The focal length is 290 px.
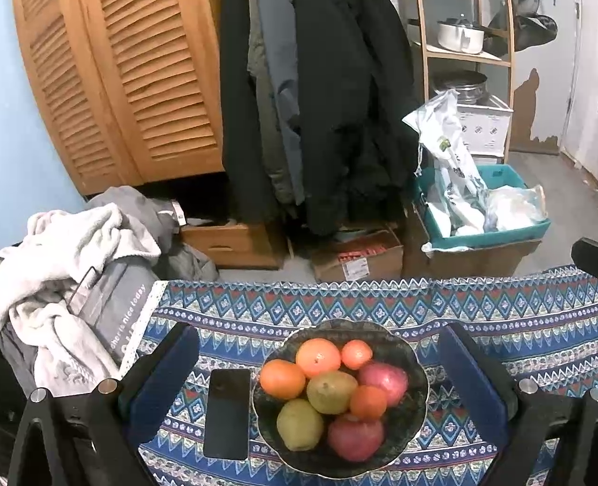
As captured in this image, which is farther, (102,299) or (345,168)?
(345,168)

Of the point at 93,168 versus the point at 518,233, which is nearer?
the point at 518,233

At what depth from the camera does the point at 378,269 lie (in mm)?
859

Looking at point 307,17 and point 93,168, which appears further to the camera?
point 93,168

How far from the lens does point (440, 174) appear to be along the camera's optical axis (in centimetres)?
60.2

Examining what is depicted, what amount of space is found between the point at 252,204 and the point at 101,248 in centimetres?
38.4

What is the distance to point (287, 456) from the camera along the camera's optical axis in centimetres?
30.0

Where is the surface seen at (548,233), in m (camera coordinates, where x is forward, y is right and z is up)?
(0.947, 1.117, 0.040)

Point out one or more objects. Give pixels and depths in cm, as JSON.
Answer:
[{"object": "blue patterned tablecloth", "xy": [532, 338], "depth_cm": 36.5}, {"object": "black phone", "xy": [227, 413], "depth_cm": 38.7}, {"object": "dark scalloped bowl", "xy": [406, 430], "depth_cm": 29.8}, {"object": "teal bin", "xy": [484, 206], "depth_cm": 61.7}]

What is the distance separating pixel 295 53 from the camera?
1.591ft

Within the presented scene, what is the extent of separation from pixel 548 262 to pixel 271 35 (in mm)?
1235

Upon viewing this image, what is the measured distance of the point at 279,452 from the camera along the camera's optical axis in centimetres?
30.1

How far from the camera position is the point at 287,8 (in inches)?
17.49

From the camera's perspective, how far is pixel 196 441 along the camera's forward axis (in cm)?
35.6

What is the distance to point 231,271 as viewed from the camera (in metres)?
1.092

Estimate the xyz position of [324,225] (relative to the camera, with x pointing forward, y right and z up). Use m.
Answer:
(0.690, 0.061, 0.042)

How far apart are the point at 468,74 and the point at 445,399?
97.9 centimetres

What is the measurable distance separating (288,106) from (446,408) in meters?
0.605
